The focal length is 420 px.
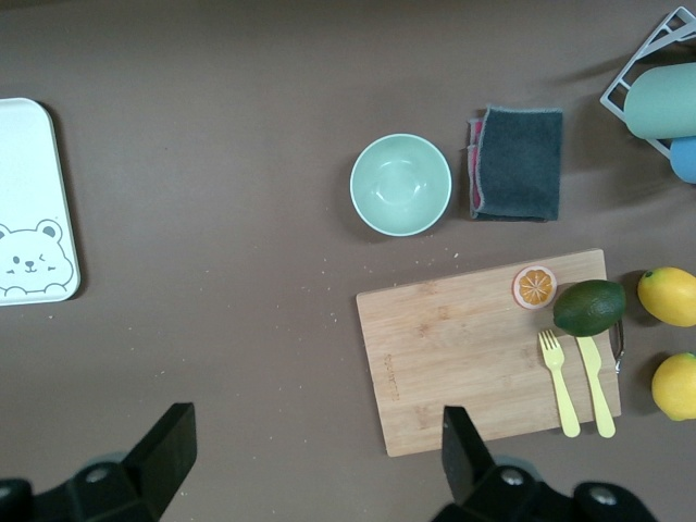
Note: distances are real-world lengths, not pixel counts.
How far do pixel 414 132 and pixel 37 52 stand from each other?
1.623ft

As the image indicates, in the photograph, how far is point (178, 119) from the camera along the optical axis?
544mm

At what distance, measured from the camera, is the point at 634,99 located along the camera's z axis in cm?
46.6

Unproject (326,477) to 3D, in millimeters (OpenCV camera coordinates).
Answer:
(-35, 312, 607)

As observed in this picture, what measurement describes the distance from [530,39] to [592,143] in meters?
0.153

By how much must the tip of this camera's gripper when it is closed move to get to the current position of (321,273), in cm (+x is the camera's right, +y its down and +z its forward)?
(-2.9, -4.5, 40.3)

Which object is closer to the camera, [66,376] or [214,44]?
[214,44]

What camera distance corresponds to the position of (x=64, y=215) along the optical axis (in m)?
0.557

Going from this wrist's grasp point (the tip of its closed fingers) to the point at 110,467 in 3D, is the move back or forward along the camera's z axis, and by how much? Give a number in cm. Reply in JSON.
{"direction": "back", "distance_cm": 5.4}

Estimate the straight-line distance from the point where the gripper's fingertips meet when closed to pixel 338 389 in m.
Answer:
0.441

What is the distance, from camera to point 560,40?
522 millimetres

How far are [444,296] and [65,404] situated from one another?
1.832 ft

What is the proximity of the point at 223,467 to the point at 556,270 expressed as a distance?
1.772ft

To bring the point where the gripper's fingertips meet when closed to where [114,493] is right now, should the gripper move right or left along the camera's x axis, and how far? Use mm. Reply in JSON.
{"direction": "left", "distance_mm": 45}

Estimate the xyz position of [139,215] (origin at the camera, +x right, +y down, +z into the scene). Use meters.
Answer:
(-0.283, -0.063, 0.561)

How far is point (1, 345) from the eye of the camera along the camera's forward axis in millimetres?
590

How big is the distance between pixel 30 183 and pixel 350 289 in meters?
0.447

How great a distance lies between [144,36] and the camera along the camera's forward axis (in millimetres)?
531

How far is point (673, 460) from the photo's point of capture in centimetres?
59.3

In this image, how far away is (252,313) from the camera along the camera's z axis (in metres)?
0.577

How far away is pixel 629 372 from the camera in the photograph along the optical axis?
577 mm

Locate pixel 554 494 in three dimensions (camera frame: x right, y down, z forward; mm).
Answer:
(51, 59, 105)

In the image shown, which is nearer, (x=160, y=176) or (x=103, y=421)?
(x=160, y=176)

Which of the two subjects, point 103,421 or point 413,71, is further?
point 103,421

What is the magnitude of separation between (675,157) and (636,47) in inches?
6.03
